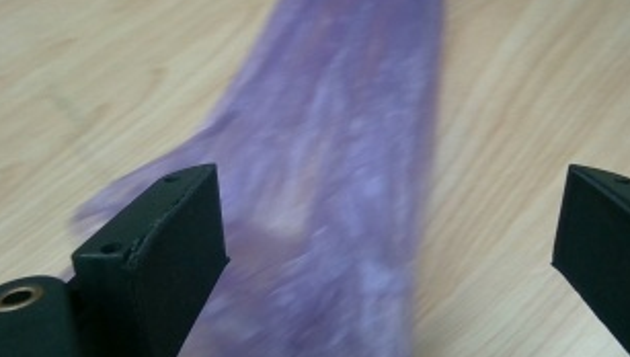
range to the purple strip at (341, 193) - 18.8 centimeters
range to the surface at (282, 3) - 25.3 centimeters
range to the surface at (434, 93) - 20.8 centimeters
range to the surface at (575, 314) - 15.1 centimeters
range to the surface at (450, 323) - 15.5 centimeters
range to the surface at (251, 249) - 18.0 centimeters
